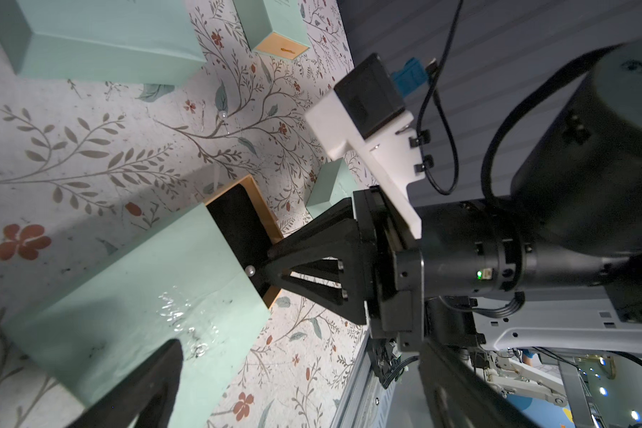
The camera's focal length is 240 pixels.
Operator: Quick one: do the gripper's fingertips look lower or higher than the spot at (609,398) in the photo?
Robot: higher
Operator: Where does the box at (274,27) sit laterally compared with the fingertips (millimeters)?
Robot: left by 26 mm
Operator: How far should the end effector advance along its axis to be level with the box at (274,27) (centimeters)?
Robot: approximately 25.4 cm
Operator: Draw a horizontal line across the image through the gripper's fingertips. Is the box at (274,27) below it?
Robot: no
